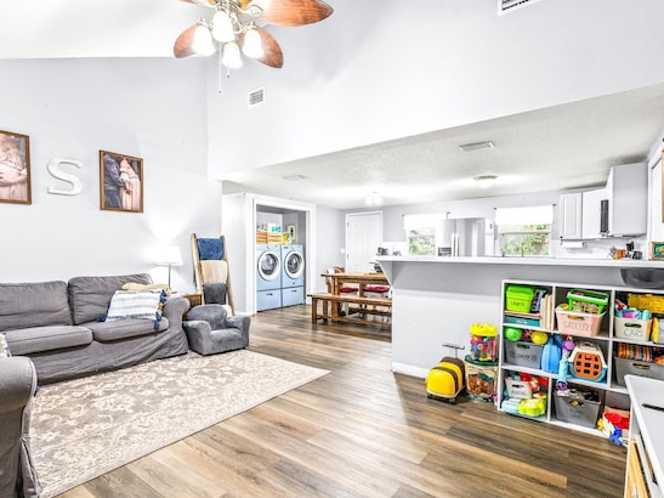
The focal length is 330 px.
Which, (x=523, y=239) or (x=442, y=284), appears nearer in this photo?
(x=442, y=284)

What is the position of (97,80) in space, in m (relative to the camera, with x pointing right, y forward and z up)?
(-2.67, 3.79, 1.91)

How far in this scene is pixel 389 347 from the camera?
155 inches

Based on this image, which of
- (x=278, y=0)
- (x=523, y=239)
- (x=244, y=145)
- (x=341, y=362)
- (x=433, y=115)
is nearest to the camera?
(x=278, y=0)

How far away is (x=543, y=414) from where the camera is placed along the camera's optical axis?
2.24 meters

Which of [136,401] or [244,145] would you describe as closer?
[136,401]

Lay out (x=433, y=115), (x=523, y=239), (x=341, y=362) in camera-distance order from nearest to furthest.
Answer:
(x=433, y=115), (x=341, y=362), (x=523, y=239)

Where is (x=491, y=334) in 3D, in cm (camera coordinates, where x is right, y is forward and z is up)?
(120, 248, -65)

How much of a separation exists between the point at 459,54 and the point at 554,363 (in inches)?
95.5

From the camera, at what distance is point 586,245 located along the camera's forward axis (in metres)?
5.42

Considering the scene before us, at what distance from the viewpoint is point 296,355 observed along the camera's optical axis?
3673 mm

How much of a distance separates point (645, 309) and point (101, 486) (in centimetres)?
316

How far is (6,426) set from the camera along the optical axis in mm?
1500

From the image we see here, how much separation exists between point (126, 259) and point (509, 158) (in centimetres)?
472

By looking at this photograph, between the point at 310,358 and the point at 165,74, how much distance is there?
407 centimetres

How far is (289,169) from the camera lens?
427cm

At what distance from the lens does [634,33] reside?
81.0 inches

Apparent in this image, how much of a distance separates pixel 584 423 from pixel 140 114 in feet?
17.5

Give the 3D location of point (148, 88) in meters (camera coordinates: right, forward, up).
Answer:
(-2.34, 4.24, 2.05)

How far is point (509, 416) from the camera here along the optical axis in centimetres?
230

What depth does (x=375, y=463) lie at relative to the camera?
1.80 metres

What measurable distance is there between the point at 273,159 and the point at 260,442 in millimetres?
2960

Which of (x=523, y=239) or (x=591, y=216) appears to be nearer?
(x=591, y=216)
